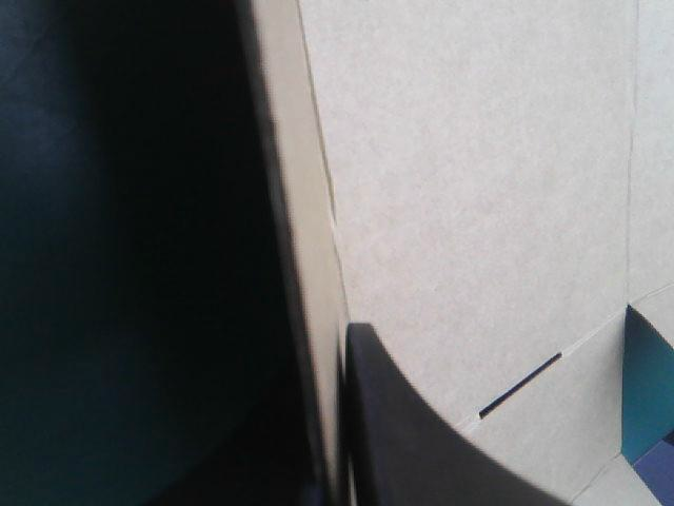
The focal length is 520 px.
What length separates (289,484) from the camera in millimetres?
62

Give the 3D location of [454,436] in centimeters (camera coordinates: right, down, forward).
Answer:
(1.7, 2.9, 7.3)

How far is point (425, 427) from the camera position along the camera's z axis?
7.6 centimetres

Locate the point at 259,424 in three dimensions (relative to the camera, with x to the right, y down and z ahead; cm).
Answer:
(-1.1, 2.9, 7.8)

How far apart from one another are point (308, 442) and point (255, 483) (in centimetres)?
1.2

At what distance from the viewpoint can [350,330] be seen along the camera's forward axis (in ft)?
0.37

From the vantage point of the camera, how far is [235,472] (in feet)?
0.21

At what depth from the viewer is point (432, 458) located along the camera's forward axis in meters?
0.07

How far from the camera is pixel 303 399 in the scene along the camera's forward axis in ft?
0.28

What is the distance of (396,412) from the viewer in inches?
3.15

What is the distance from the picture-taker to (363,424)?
78 mm

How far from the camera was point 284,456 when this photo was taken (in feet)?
0.23

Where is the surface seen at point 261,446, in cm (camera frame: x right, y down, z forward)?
(-1.0, 3.0, 7.2)
